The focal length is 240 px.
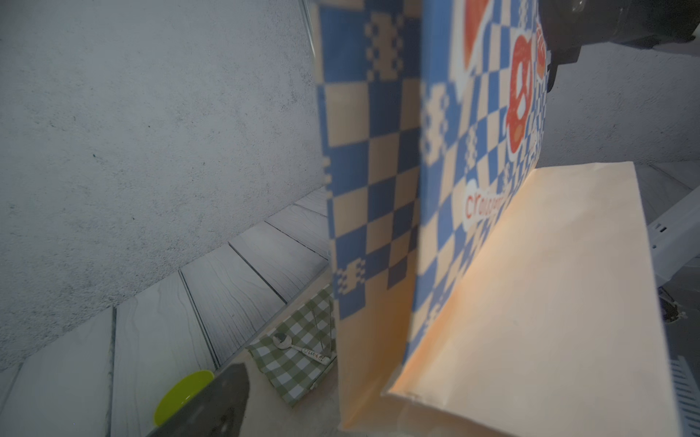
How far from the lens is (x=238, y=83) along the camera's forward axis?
63.0 cm

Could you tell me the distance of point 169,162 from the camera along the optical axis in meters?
0.523

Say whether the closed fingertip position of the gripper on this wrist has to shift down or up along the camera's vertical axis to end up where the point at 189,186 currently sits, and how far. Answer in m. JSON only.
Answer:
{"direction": "up", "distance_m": 0.149}

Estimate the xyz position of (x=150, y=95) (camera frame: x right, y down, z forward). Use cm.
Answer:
(-41.4, -25.5, 48.6)

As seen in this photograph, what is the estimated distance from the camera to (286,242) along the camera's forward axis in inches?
29.43

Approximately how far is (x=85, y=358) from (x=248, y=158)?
49.4 centimetres

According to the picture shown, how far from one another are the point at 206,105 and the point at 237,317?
1.578 ft

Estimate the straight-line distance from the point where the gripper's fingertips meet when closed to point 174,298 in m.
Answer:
0.586

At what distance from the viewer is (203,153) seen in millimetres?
579

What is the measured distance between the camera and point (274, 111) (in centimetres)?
72.1

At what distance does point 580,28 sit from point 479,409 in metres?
0.293

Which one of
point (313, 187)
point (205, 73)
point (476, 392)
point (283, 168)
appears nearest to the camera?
point (476, 392)

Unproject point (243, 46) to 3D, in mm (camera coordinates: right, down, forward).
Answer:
(-297, -447, 630)

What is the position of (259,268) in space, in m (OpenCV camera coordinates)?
(-0.273, 0.093, 0.670)

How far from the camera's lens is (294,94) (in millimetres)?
767

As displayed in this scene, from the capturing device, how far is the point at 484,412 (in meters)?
0.079

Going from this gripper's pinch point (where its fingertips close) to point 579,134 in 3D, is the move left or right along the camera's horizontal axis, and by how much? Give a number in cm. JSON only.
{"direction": "right", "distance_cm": 55.2}

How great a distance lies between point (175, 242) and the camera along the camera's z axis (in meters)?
0.548

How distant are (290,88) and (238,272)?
0.535 metres

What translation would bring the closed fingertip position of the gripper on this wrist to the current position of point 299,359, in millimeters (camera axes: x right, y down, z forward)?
(-128, 207, 432)

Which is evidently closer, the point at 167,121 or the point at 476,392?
the point at 476,392

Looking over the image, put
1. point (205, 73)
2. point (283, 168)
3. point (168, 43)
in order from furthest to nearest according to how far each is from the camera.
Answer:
point (283, 168) → point (205, 73) → point (168, 43)

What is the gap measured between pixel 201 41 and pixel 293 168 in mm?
354

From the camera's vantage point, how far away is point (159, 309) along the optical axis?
49.9 centimetres

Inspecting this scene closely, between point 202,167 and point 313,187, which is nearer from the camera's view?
point 202,167

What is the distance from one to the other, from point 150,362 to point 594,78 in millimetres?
1097
